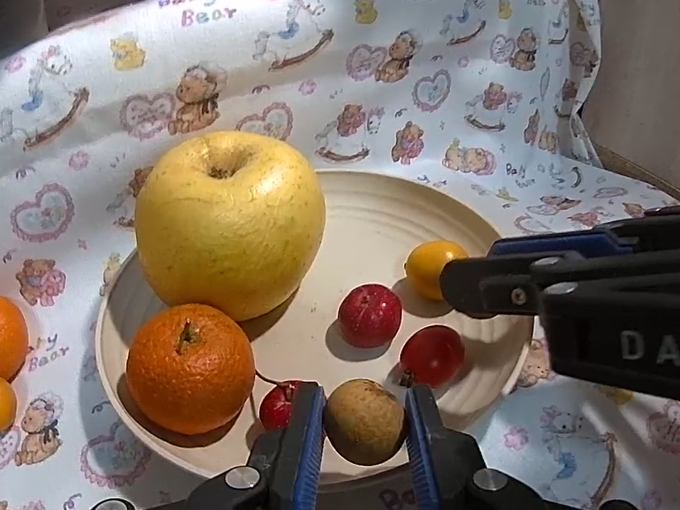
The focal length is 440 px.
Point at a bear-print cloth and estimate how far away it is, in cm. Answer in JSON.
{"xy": [4, 182], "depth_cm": 15.5}
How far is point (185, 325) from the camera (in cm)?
14.6
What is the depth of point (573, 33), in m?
0.33
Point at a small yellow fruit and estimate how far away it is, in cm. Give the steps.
Pixel: (426, 259)
Endpoints: (416, 292), (447, 241)
Size in pixels = sqrt((447 - 416)^2 + (292 - 241)^2) = 60 px
Physical size ≈ 2.8 cm
Distance from the camera = focal length * physical size / size in pixels = 440 * 2.8 / 60 = 20.5 cm
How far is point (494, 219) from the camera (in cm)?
26.5
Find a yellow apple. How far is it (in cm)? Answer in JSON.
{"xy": [233, 207], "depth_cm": 15.6}
